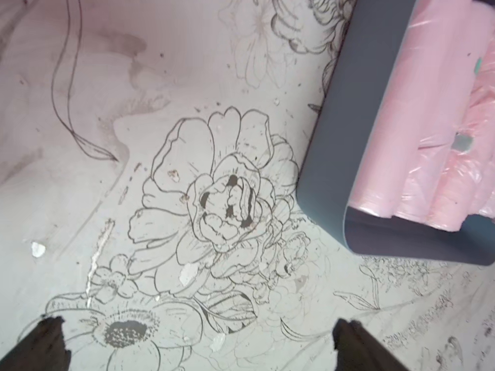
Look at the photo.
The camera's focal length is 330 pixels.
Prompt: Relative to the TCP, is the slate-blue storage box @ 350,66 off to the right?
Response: yes

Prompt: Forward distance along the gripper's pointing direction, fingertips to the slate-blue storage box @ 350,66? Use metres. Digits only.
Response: 0.132

